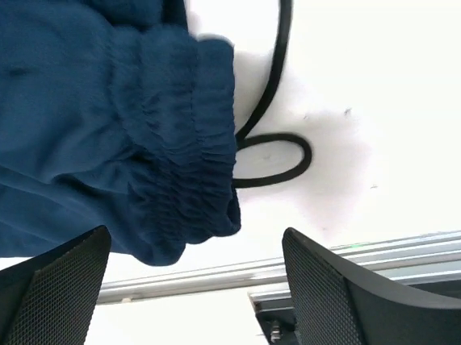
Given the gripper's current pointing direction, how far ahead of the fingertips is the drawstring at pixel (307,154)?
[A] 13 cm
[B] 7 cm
[B] 7 cm

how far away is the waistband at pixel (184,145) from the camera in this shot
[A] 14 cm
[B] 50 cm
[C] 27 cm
[A] 14 cm

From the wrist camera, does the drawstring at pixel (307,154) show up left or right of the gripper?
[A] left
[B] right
[B] right

